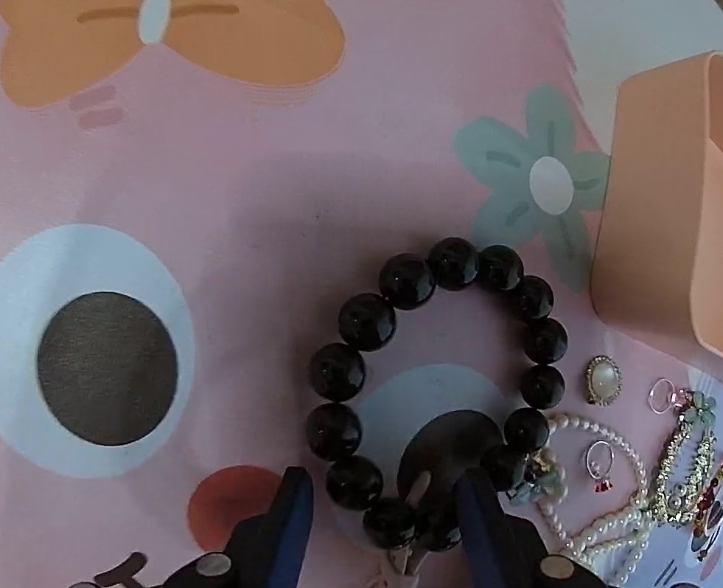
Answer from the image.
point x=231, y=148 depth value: 4.5 inches.
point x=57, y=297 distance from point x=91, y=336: 0.6 inches.
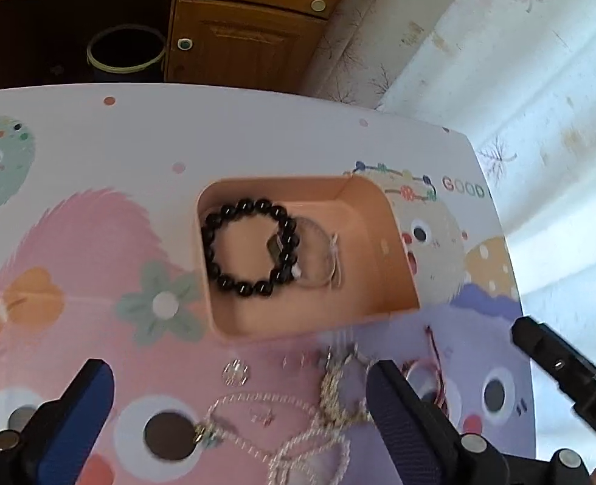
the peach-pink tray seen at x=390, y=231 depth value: 13.3 inches.
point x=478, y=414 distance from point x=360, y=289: 7.8 inches.
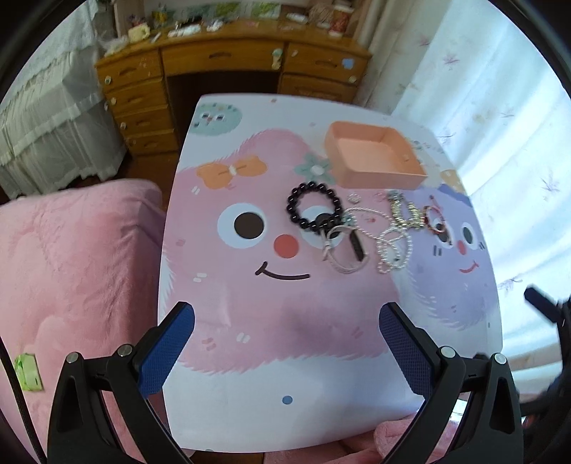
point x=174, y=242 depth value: 10.8 inches.
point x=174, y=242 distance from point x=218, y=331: 5.2 inches.
